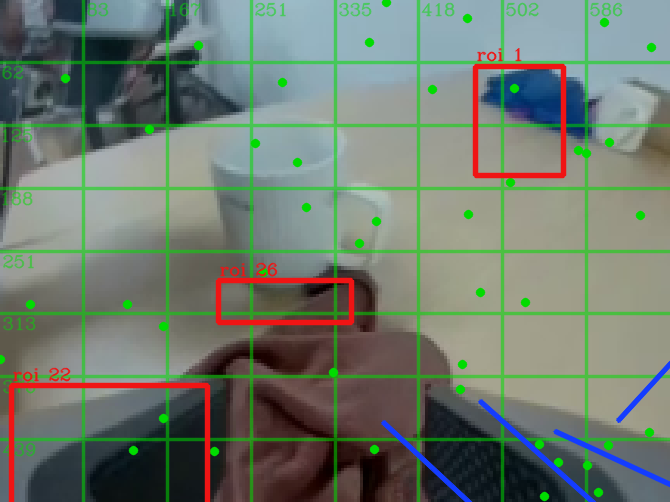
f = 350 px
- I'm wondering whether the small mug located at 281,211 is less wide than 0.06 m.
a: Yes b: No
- b
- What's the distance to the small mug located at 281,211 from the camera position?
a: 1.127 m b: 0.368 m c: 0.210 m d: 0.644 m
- c
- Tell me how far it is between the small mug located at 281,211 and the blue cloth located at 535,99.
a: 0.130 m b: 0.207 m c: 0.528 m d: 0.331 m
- c
